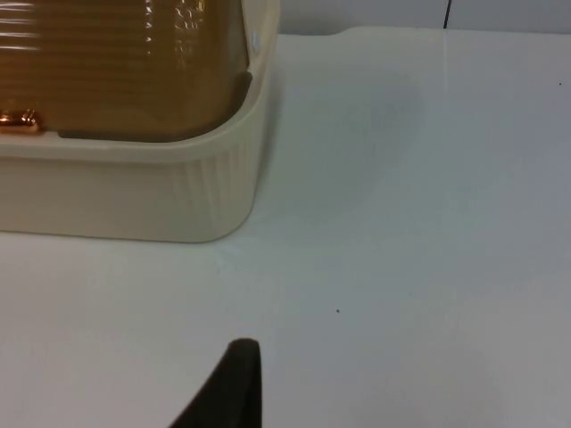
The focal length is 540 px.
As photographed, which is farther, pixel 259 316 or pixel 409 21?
pixel 409 21

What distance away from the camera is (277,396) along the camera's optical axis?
403mm

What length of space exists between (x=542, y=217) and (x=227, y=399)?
49.0 cm

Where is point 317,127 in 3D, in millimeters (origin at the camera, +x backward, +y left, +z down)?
(-607, -36, -113)

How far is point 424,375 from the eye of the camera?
410mm

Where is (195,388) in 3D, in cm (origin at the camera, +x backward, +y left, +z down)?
(-41.0, 6.7, 12.0)

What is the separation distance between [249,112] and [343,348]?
0.197 metres

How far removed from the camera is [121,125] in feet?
1.274

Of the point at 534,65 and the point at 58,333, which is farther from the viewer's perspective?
the point at 534,65

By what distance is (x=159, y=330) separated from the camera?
443mm

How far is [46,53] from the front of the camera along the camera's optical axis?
0.374 meters

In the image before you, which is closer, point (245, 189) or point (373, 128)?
point (245, 189)

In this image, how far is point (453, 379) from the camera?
0.408 metres

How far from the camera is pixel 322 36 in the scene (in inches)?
28.86

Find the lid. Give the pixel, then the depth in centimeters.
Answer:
(117, 62), 37.3 centimeters

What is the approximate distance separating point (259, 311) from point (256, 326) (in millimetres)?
14

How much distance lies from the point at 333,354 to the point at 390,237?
0.131 metres

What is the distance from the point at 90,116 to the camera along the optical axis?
0.385 meters
